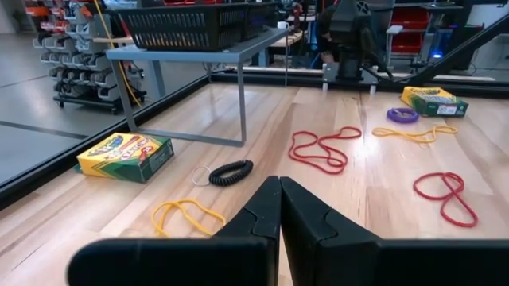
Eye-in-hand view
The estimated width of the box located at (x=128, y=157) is 4.2 inches.
